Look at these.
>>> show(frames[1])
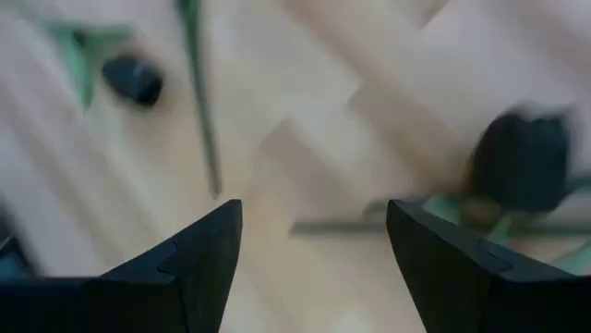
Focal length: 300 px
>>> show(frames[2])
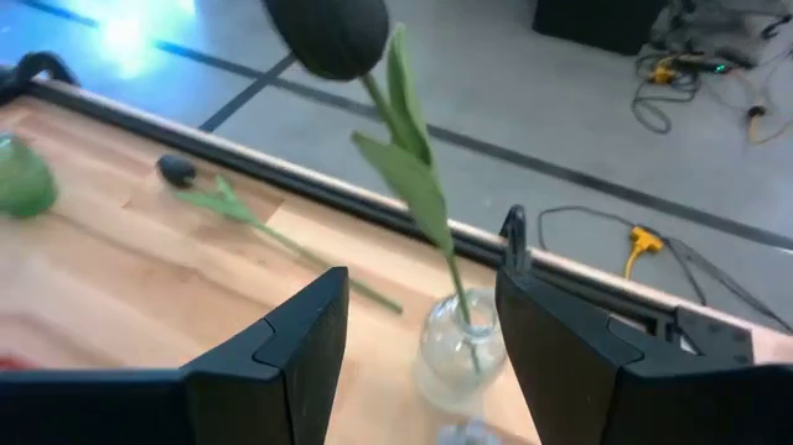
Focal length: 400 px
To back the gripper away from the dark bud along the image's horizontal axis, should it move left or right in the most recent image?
right

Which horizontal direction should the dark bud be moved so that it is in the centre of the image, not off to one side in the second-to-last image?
left

